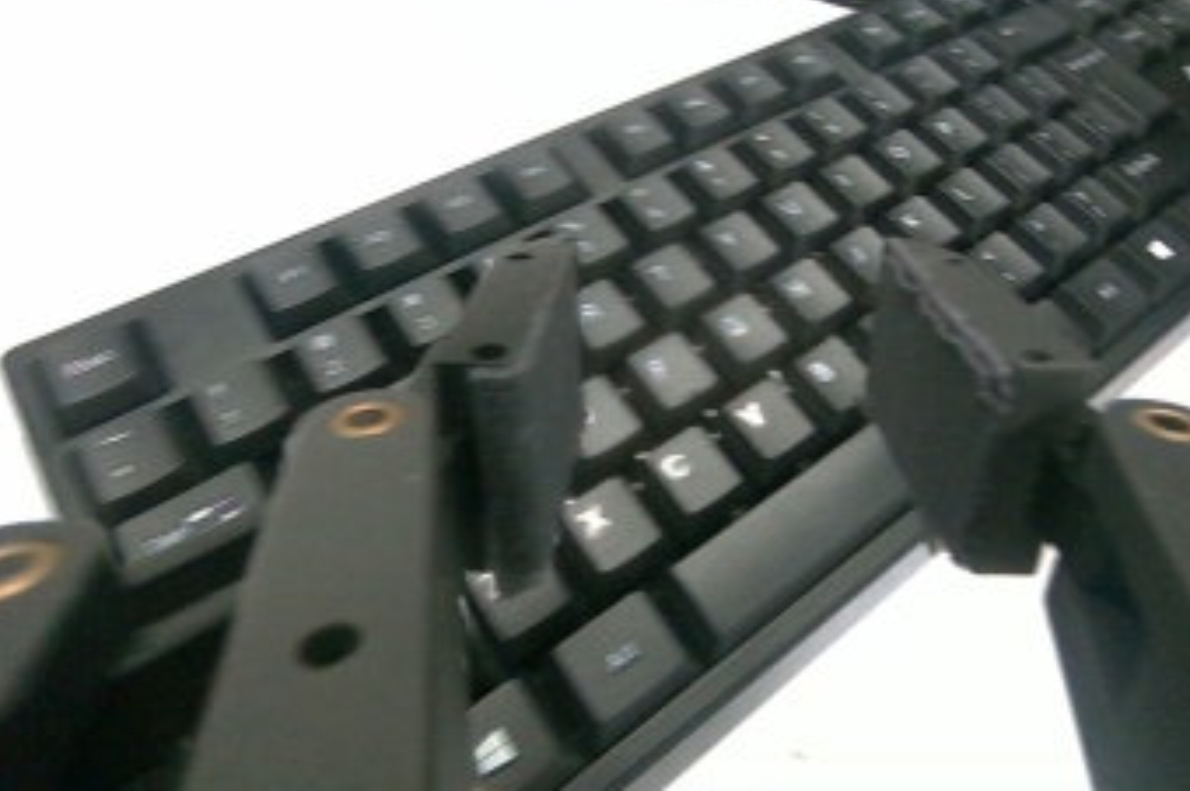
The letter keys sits fifteen centimetres from the camera.
